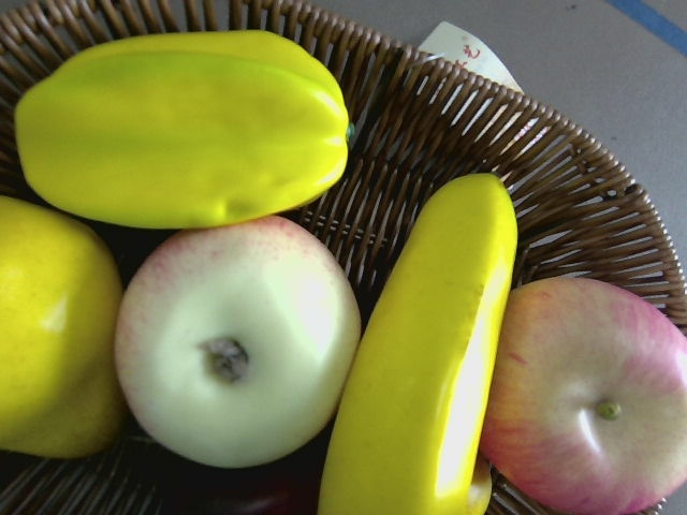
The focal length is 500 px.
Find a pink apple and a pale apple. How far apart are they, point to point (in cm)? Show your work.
Pink apple: pixel (585, 429), depth: about 15.3 cm
Pale apple: pixel (239, 321), depth: about 13.6 cm
Gap across the image: about 10.9 cm
Depth gap = 15.3 - 13.6 = 1.7 cm
Straight-line distance = sqrt(gap across the image^2 + depth gap^2) = sqrt(10.9^2 + 1.7^2) = 11.0 cm
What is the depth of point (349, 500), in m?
0.132
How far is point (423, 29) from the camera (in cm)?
22.1
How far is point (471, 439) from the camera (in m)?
0.135
